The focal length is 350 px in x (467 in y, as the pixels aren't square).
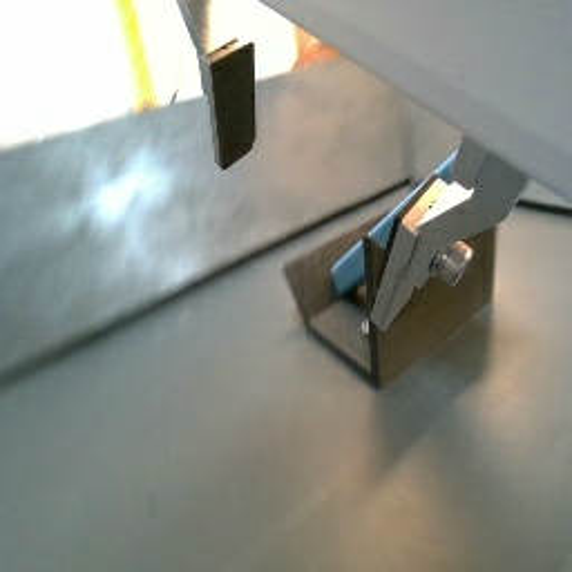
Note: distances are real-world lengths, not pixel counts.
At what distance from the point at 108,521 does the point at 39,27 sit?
49.8 centimetres

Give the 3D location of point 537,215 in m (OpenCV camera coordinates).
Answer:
(0.261, -0.055, 0.350)

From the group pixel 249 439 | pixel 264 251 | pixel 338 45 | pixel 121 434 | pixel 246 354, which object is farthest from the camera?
pixel 264 251

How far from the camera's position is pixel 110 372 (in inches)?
11.59

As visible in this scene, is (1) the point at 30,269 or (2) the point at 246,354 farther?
(1) the point at 30,269

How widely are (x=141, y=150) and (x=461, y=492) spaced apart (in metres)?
0.408

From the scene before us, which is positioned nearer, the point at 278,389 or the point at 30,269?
the point at 278,389

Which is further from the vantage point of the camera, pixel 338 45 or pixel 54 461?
pixel 54 461

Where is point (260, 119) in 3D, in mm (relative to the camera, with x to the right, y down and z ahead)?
(-26, -174, 478)

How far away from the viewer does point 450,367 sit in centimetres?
21.8

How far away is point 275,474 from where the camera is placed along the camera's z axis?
0.606 ft

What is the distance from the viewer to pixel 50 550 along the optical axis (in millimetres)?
178

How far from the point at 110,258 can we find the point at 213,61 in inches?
10.97

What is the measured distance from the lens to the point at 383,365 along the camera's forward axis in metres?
0.212

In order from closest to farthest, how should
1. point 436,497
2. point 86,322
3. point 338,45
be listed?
point 338,45 < point 436,497 < point 86,322

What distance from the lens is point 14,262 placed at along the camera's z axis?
34.1 centimetres

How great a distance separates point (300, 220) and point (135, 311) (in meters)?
0.209

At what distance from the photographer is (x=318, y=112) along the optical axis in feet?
1.673

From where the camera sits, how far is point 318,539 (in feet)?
0.508

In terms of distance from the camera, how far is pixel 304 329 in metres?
0.282

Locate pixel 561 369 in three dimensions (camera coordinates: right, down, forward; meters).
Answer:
(0.162, 0.035, 0.198)

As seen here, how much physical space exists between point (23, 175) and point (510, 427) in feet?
1.520
